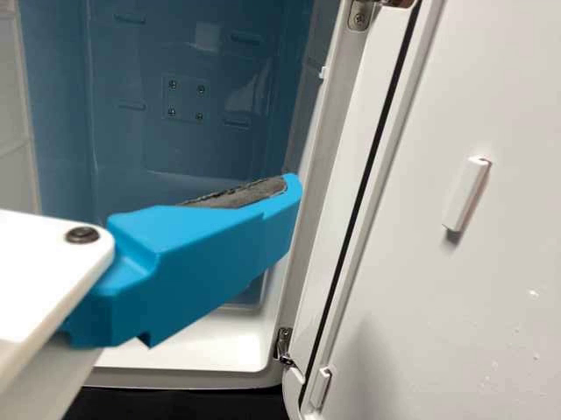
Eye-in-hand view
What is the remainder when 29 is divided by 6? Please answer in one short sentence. The remainder is 5.
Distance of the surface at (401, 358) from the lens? 21.2 centimeters
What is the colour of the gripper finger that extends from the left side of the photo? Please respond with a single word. Blue
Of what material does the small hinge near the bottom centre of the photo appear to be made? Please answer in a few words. Shiny metal
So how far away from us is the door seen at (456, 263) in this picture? 17.8 centimeters
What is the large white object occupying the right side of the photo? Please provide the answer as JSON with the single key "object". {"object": "door"}
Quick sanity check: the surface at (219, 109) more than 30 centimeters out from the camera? yes
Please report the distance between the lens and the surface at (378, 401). 23.1 centimeters
